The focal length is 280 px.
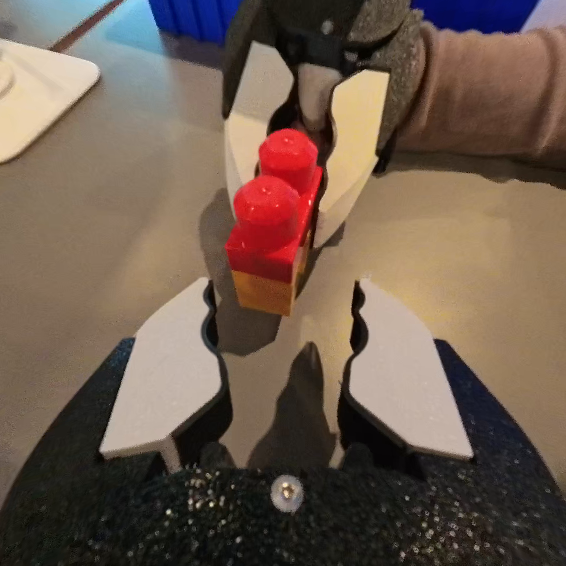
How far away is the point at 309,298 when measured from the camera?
0.676ft

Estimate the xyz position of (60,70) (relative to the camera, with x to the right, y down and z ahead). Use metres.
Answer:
(-0.245, -0.233, 0.325)

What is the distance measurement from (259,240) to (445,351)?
0.079 metres

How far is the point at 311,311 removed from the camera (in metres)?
0.201

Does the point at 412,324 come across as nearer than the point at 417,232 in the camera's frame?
Yes

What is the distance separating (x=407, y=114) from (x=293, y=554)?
0.937ft

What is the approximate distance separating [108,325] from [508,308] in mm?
288

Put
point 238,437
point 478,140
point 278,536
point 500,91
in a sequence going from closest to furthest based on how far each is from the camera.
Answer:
point 278,536 → point 238,437 → point 500,91 → point 478,140

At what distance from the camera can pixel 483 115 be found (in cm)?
23.2

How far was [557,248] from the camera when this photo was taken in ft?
0.735

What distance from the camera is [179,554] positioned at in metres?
0.040

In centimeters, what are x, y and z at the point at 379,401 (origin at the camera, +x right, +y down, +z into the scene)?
(2.5, 3.0, 6.8)

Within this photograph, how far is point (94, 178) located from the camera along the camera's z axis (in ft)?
0.852

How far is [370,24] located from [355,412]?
178mm

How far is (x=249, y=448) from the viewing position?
0.162 m

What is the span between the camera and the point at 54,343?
0.191 metres

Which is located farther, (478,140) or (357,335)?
(478,140)

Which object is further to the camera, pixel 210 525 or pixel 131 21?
pixel 131 21

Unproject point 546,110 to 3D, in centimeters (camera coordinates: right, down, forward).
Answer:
(20.4, -13.2, 22.3)

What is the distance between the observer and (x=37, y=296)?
8.14 inches

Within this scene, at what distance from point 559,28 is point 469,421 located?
31.3cm

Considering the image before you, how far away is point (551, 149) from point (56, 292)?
0.412 m

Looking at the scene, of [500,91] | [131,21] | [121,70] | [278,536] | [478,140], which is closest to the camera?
[278,536]
